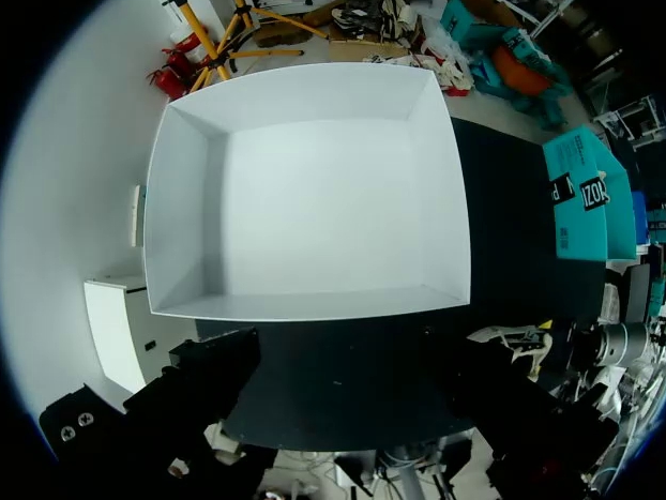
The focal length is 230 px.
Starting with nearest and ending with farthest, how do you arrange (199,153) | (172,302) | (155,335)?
(172,302), (199,153), (155,335)

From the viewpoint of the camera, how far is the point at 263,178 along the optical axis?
34.7 cm

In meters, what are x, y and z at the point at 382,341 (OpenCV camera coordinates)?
(0.081, 0.148, 0.342)

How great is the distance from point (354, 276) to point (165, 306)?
0.287m

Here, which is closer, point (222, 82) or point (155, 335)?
point (222, 82)

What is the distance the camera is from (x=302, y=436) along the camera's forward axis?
0.345m

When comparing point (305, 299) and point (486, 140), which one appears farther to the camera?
point (486, 140)

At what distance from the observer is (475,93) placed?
109.3 cm

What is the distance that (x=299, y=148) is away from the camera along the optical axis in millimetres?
345

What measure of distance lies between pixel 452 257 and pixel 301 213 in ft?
0.740

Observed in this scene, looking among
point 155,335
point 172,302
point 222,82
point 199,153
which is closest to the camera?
point 222,82

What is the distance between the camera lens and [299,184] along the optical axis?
1.133ft

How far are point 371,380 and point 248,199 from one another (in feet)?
1.212

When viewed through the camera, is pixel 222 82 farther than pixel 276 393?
No

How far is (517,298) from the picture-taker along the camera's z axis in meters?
0.337

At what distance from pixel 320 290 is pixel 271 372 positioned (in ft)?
0.579

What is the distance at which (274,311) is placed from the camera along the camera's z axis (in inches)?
9.26

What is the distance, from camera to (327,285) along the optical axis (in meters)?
0.345

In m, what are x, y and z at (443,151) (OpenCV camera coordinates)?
(0.132, -0.119, 0.230)

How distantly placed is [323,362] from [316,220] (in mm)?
233

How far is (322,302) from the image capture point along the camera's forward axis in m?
0.274

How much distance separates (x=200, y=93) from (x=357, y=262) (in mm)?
353

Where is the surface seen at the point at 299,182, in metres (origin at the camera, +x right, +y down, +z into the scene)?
(-0.054, -0.107, 0.345)
